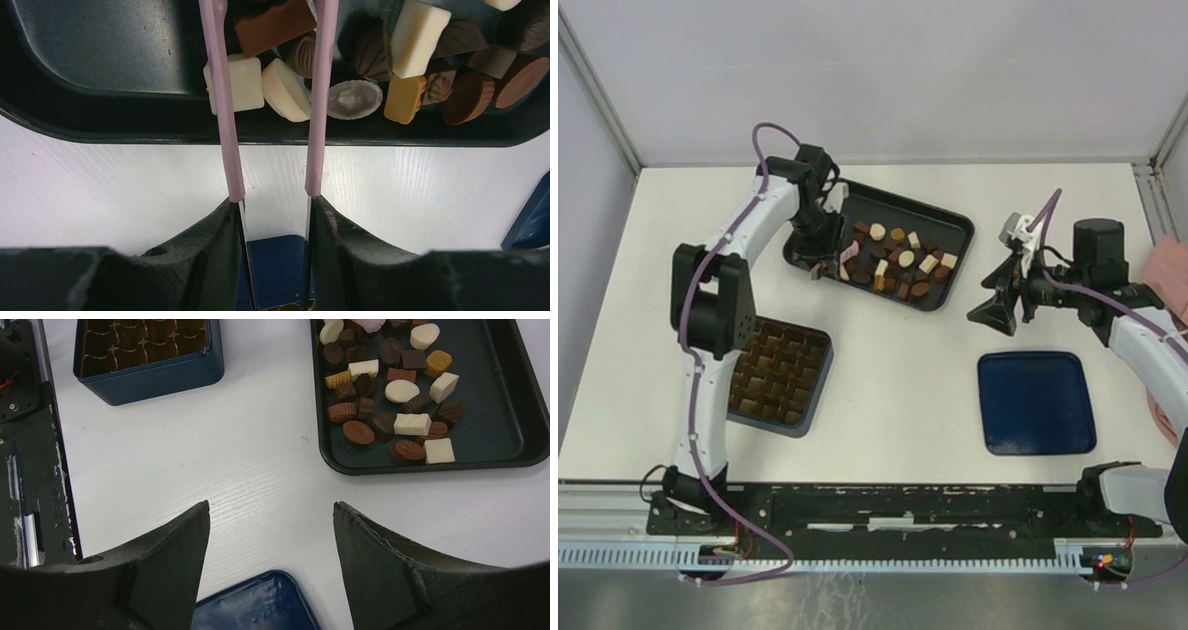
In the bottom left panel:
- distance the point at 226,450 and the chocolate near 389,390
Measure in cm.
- I'd say 20.9 centimetres.
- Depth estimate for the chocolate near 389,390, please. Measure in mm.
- The depth is 331 millimetres.
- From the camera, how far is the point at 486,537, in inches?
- It's 11.3 inches away.
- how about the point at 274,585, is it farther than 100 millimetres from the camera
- yes
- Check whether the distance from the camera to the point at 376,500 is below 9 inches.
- no
